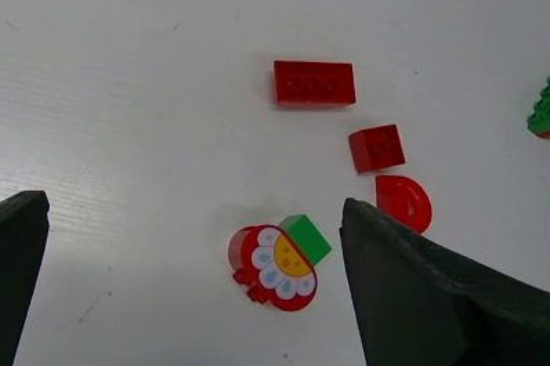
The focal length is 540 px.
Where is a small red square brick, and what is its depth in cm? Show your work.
Location: (376, 147)
Endpoints: (352, 155), (399, 143)
Apparent size = sqrt((399 - 352)^2 + (155 - 143)^2) = 49 px
Physical size ≈ 3.7 cm
Distance from the camera = focal length * physical size / apparent size = 540 * 3.7 / 49 = 40.8 cm
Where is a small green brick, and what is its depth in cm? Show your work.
Location: (306, 236)
Endpoints: (291, 217), (324, 256)
Apparent size = sqrt((324 - 291)^2 + (256 - 217)^2) = 51 px
Physical size ≈ 3.5 cm
Distance from the camera = focal length * physical size / apparent size = 540 * 3.5 / 51 = 37.1 cm
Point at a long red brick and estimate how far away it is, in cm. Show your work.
Location: (314, 82)
Endpoints: (315, 61), (315, 108)
Apparent size = 108 - 61 = 47 px
Physical size ≈ 3.6 cm
Distance from the camera = focal length * physical size / apparent size = 540 * 3.6 / 47 = 41.4 cm
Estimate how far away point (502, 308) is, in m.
0.072
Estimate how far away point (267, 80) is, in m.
0.417
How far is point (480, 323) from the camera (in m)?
0.072
